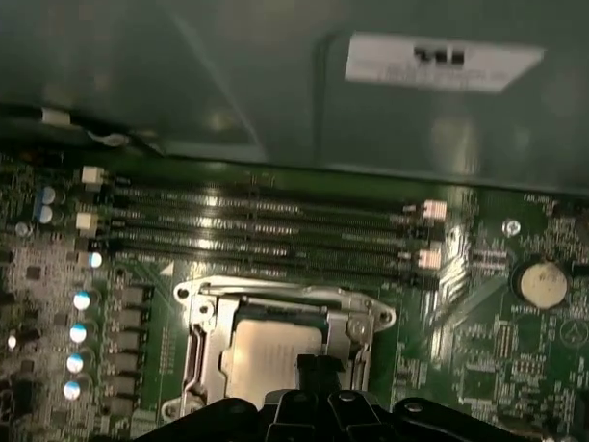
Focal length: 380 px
Roughly how far is the spot at pixel [120, 45] from the cpu near [267, 360] in the actual scene? 137 millimetres
Please report the distance between the lens and the cpu near [267, 360]. 170 millimetres
Along the viewing direction, how far away is the spot at pixel [350, 431]? 95 millimetres
I want the one farther from the camera, the spot at pixel [120, 45] or the spot at pixel [218, 199]. the spot at pixel [218, 199]
Please verify whether the lens is less than 220 millimetres from the spot at pixel [286, 379]. yes
